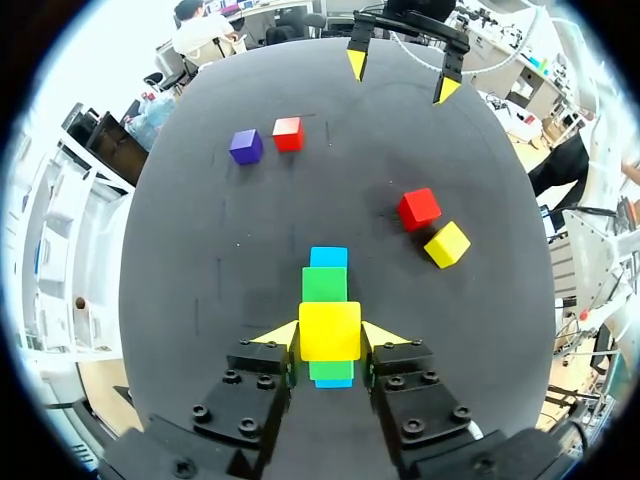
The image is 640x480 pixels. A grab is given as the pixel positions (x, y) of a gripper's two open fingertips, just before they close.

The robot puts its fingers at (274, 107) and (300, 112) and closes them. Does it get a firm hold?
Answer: No

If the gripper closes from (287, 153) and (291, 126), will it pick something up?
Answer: Yes

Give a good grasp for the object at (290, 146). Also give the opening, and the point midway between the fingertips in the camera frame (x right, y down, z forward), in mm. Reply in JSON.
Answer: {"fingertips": [[270, 141], [311, 137]], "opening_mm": 53, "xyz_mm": [-49, -132, 237]}

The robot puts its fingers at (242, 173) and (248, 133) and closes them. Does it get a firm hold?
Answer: Yes

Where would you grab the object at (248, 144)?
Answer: [[233, 167], [267, 138]]

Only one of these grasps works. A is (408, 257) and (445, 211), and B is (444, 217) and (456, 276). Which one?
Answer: B

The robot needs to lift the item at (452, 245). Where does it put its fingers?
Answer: [[414, 269], [468, 232]]

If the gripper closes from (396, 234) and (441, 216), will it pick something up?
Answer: No

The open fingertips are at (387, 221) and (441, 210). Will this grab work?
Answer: Yes

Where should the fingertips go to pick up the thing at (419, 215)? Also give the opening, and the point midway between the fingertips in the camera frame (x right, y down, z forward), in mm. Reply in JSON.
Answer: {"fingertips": [[384, 224], [442, 204]], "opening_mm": 76, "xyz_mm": [90, -33, 206]}

